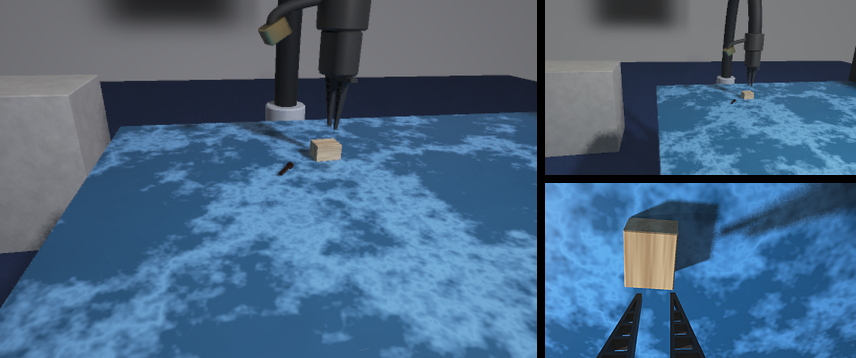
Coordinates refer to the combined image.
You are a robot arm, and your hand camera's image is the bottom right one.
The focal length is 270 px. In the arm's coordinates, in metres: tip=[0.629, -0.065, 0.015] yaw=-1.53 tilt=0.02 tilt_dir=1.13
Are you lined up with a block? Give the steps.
Block: at (650, 253)
Going straight down, the gripper lands at: (658, 278)
Gap right in the image ~ -0.004 m
Gap up in the image ~ 0.018 m
Image right, in the arm's axes = (cos(yaw), sin(yaw)) = (cos(-1.53), sin(-1.53)) = (0.041, -0.999)
Image up, in the arm's axes = (-sin(yaw), cos(yaw)) = (0.999, 0.041)
Move = gap right * image right + gap up * image up = -0.004 * (0.041, -0.999) + 0.018 * (0.999, 0.041) = (0.018, 0.005) m
Goal = tip + move = (0.629, -0.065) + (0.018, 0.005) = (0.647, -0.060) m
Length of the move = sqrt(0.018**2 + 0.005**2) = 0.019 m
Lined up (within 0.02 m)? 0.019 < 0.02, so yes
